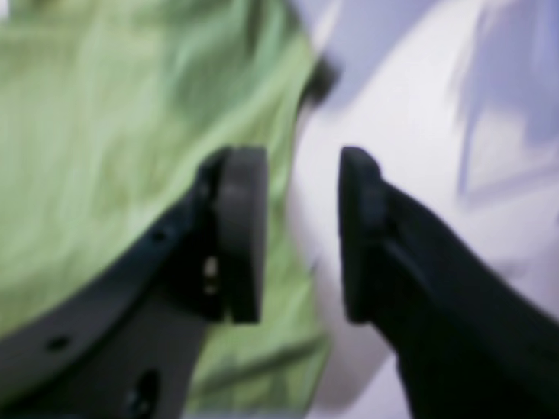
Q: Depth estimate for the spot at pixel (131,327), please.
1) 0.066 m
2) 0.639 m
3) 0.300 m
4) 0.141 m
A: 1
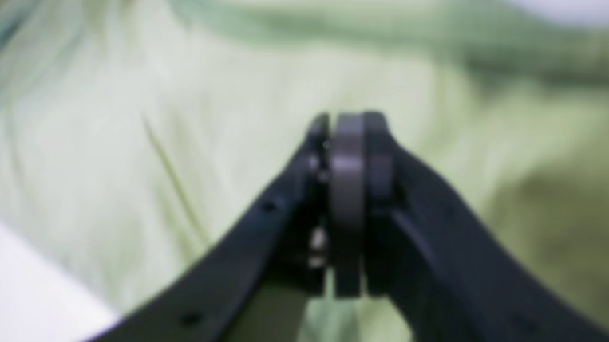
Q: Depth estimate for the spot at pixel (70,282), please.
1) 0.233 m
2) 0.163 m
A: 1
